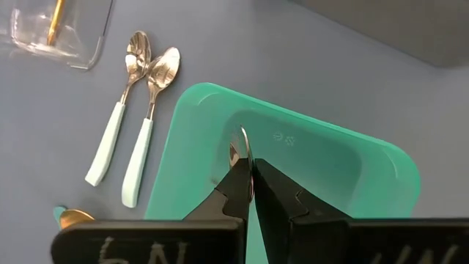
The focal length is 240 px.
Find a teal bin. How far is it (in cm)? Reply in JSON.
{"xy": [355, 171], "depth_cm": 16.9}
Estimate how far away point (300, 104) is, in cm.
18.1
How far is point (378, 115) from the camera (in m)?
0.165
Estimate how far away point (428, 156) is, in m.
0.156
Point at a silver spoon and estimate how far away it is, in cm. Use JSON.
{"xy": [165, 67], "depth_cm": 21.4}
